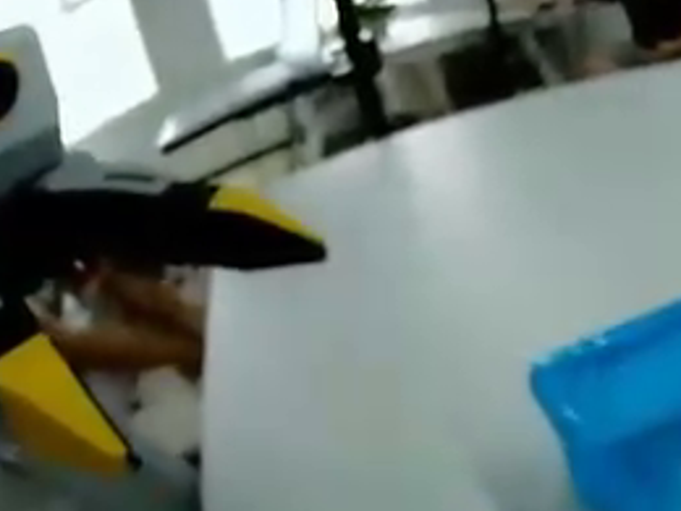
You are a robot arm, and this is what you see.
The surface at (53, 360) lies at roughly 12.5 centimeters from the camera.
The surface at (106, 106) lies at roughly 389.6 centimeters from the camera.
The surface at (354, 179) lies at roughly 62.0 centimeters from the camera.
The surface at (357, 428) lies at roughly 26.6 centimeters from the camera.
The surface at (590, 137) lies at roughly 51.6 centimeters from the camera.
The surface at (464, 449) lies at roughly 22.7 centimeters from the camera.
